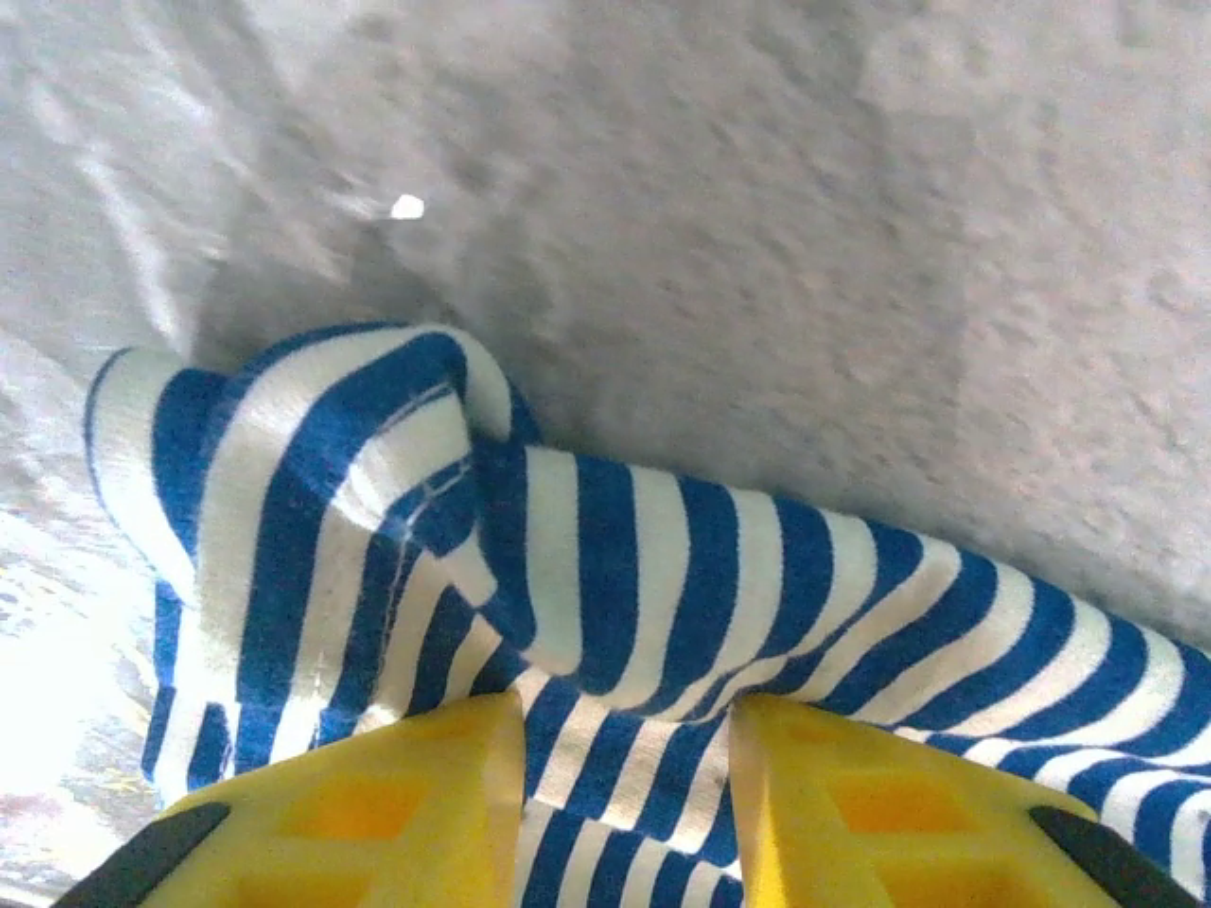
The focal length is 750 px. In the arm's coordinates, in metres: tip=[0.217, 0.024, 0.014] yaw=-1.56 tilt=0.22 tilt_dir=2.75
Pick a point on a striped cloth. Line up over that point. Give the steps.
Striped cloth: at (360, 524)
Spot straight below the gripper: (625, 734)
Error right in the image ≈ -0.022 m
Error up in the image ≈ 0.042 m
Image right, in the arm's axes = (cos(yaw), sin(yaw)) = (cos(-1.56), sin(-1.56)) = (0.011, -1.000)
Image up, in the arm's axes = (-sin(yaw), cos(yaw)) = (1.000, 0.011)
Move = error right × image right + error up × image up = -0.022 × (0.011, -1.000) + 0.042 × (1.000, 0.011) = (0.042, 0.022) m
New position = tip + move = (0.217, 0.024) + (0.042, 0.022) = (0.259, 0.046) m
Distance to move = √(0.042² + 0.022²) = 0.047 m
Lined up to begin with (within 0.02 m)? 0.047 ≥ 0.02, so no
